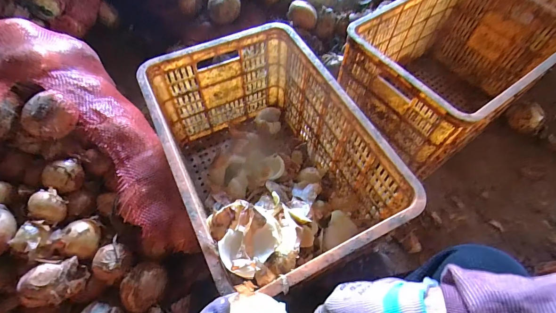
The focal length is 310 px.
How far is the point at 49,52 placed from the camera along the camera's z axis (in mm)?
629

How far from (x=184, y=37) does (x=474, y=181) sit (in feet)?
2.909

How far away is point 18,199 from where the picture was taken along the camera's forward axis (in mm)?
601

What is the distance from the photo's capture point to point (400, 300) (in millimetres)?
246

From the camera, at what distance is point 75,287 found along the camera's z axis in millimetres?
577

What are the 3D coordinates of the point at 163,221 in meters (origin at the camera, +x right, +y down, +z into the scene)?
(-0.233, 0.133, 0.622)

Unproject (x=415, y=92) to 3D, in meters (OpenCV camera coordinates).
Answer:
(0.269, -0.125, 0.595)

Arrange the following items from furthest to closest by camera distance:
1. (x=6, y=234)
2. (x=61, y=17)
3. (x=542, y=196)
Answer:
(x=61, y=17), (x=542, y=196), (x=6, y=234)

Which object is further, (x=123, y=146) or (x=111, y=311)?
(x=123, y=146)

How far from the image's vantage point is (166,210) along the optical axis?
0.635 m

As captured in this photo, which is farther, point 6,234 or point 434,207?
point 434,207

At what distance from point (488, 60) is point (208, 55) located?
720 millimetres

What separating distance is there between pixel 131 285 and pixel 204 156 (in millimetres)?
346

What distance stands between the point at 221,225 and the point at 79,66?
19.99 inches

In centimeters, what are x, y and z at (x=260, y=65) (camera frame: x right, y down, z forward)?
(-4.1, -21.5, 72.3)

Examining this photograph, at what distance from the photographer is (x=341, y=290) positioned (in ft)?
0.941

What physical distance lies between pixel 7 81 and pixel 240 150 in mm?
485

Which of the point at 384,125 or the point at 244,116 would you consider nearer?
the point at 384,125

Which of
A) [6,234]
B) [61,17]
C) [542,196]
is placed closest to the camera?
[6,234]

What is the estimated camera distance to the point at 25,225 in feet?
1.864

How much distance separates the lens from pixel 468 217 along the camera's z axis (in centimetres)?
72.8

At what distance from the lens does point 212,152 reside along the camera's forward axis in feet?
2.700

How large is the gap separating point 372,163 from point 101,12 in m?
0.896
